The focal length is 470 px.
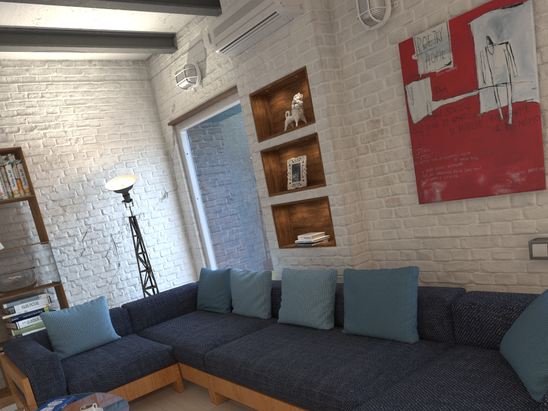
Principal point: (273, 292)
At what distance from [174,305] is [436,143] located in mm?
2710

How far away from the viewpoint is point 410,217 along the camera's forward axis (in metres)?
3.06

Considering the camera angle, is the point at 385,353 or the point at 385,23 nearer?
the point at 385,353

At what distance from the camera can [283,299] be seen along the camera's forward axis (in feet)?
11.0

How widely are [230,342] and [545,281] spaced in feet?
6.44

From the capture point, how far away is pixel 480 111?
2491mm

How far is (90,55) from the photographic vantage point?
15.5 ft

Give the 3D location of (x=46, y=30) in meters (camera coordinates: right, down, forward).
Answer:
(-1.90, -2.19, 3.90)

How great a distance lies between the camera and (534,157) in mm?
2351

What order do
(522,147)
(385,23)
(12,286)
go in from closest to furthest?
(522,147) < (385,23) < (12,286)

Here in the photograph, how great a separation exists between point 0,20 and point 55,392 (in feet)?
9.43

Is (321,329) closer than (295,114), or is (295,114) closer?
(321,329)

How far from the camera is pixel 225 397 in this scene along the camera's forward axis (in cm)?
332

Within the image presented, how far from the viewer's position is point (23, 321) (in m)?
4.22

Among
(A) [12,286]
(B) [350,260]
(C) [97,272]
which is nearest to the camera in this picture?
(B) [350,260]

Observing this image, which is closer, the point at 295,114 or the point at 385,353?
the point at 385,353

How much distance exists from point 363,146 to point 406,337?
1405mm

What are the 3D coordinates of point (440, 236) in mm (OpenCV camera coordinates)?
(1047, -350, 2930)

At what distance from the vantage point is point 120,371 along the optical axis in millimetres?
3337

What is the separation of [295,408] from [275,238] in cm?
181

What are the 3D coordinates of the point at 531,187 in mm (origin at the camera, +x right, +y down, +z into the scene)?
(1324, -543, 2403)

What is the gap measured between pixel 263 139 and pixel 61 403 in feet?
7.93

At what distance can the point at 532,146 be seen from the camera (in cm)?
234
